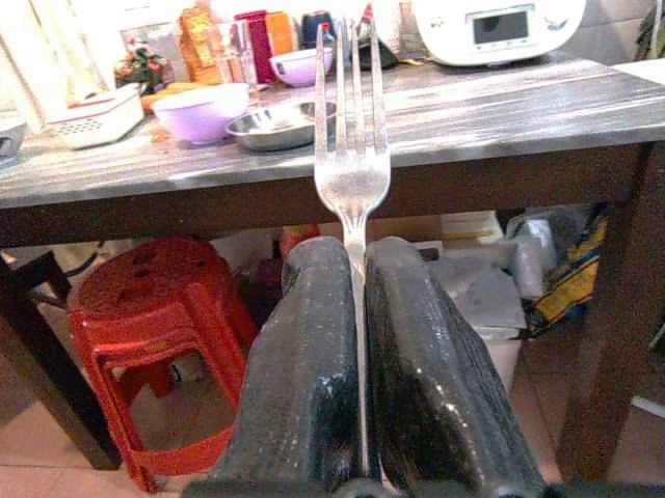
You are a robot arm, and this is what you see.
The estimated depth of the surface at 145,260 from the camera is 87.8 centimetres.
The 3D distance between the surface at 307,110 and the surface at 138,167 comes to 24.0 centimetres.
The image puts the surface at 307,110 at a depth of 59.1 centimetres.
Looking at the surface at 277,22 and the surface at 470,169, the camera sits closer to the surface at 470,169.
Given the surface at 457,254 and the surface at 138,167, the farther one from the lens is the surface at 457,254.
